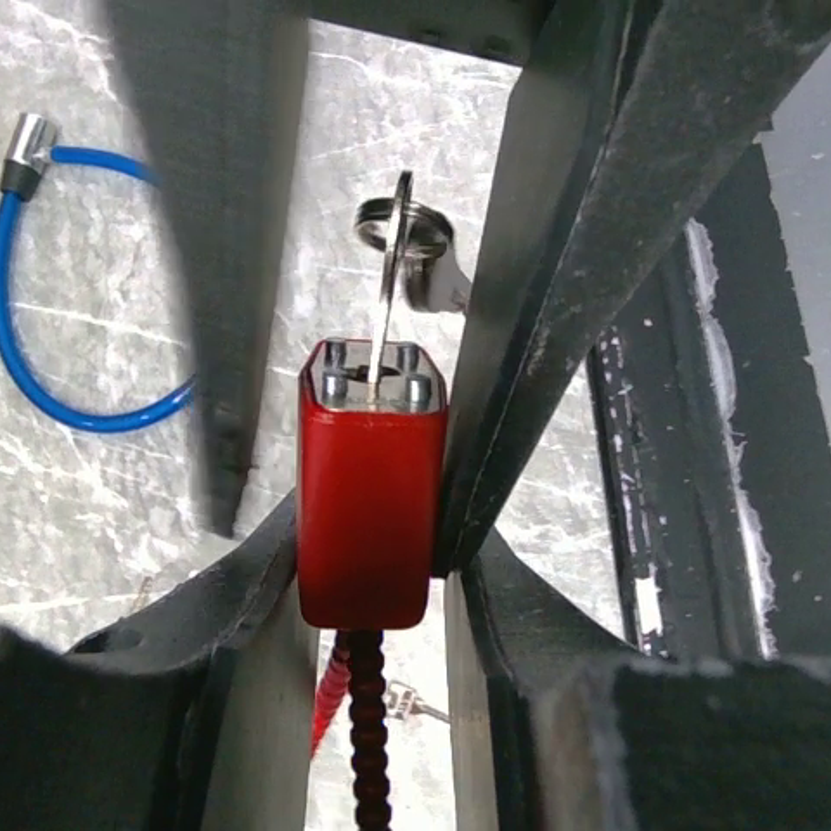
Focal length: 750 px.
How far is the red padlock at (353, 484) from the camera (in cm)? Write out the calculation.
Real span: about 1.8 cm
Edges: (298, 483), (439, 487)
Span in pixels = sqrt((439 - 298)^2 + (487 - 483)^2) = 141 px
Distance from the camera = focal length * real span / span in pixels = 750 * 1.8 / 141 = 9.6 cm
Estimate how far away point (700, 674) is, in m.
0.033
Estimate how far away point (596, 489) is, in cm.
43.8
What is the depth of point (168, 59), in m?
0.064
